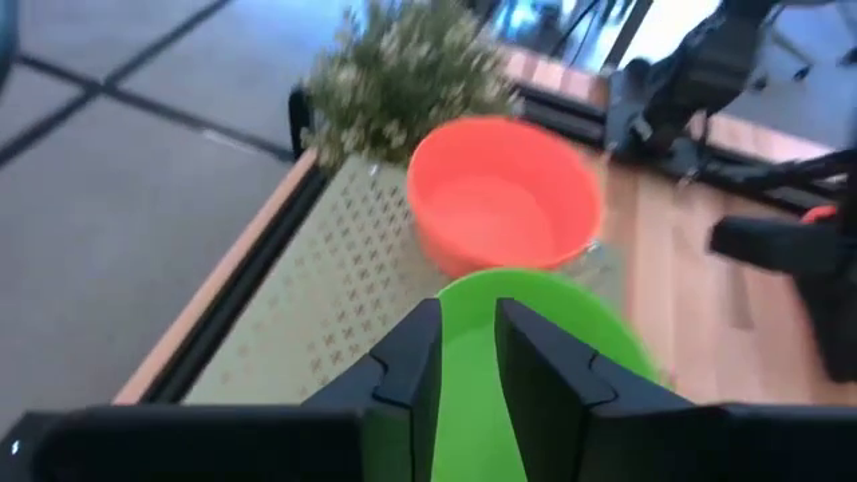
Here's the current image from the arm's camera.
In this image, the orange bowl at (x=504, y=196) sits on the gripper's right.
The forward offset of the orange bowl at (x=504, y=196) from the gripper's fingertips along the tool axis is 20.2 centimetres.
